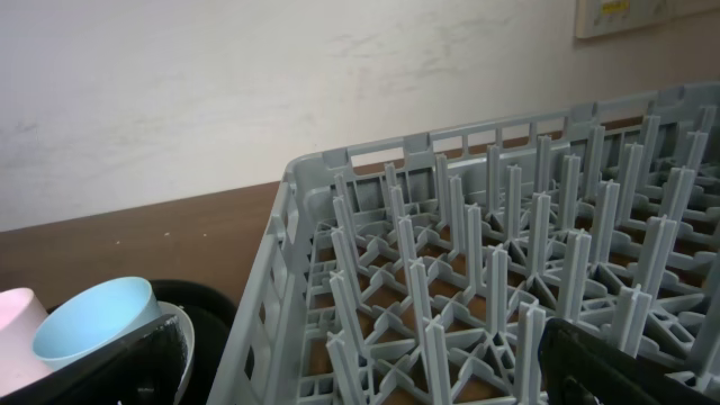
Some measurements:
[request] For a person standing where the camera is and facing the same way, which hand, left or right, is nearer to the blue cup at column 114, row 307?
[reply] left
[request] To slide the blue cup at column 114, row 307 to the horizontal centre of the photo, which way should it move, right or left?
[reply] right
